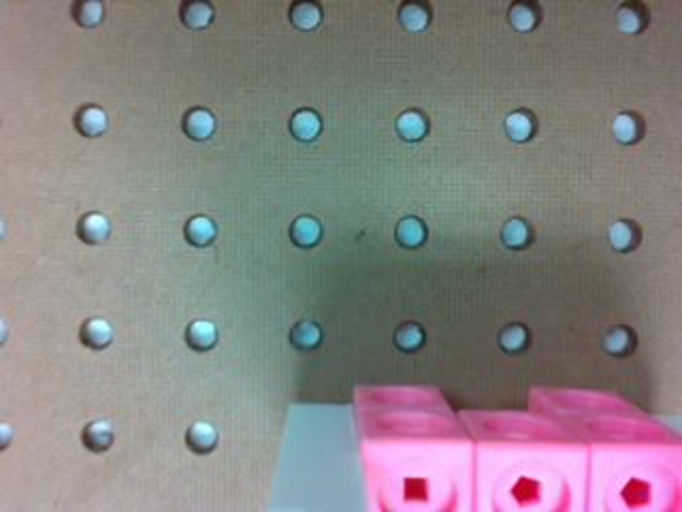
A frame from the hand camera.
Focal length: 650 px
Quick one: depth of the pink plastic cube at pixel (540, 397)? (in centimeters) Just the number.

15.2

